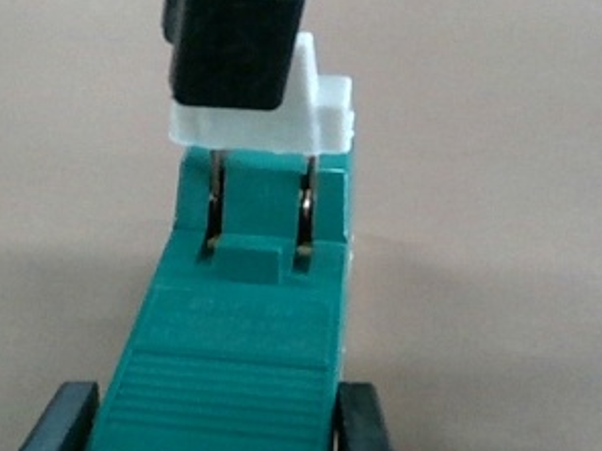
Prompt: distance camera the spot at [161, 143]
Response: It's about 298 mm away.

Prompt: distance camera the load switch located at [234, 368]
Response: It's about 156 mm away.

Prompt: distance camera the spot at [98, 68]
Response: It's about 359 mm away.

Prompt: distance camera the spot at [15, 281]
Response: It's about 226 mm away.

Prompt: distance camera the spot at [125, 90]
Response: It's about 337 mm away.

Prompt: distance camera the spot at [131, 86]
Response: It's about 342 mm away.

